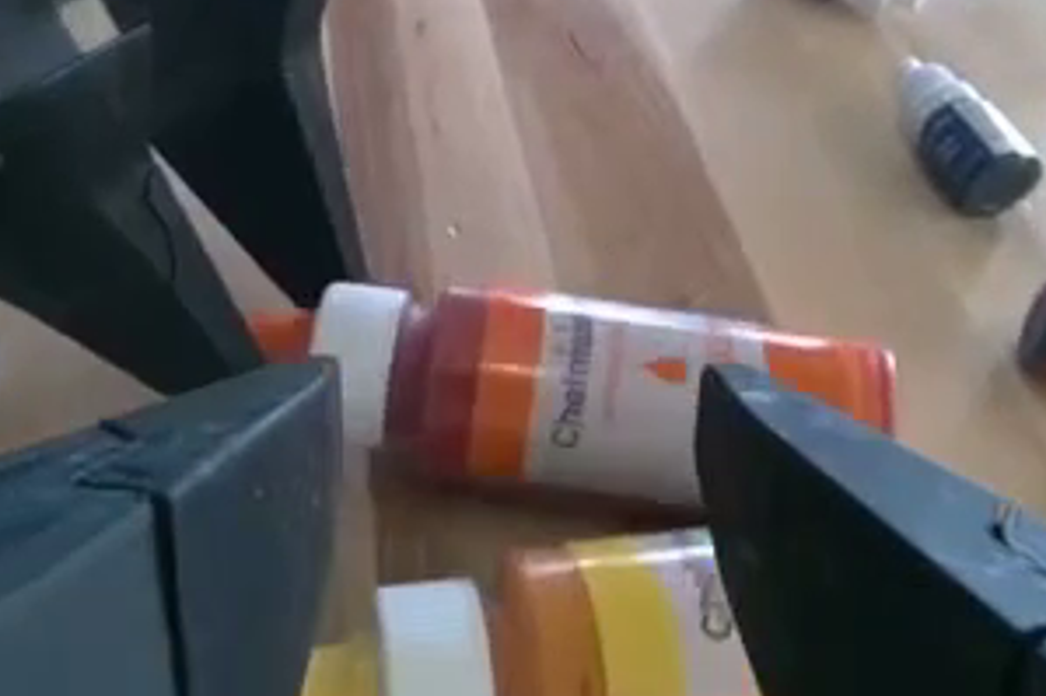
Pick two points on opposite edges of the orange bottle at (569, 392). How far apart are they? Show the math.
Real size ≈ 3.1 cm
Endpoints: (557, 487), (581, 299)
Size in the image = √((581 − 557)² + (487 − 299)²) = 190 px
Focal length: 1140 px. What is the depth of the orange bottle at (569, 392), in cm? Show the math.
Distance = focal length × real size / size in the image = 1140 × 3.1 / 190 = 18.6 cm
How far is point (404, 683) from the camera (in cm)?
15.4
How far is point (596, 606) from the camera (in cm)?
15.5
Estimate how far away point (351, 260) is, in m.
0.218
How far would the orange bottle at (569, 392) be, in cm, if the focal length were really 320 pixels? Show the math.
Distance = focal length × real size / size in the image = 320 × 3.1 / 190 = 5.2 cm
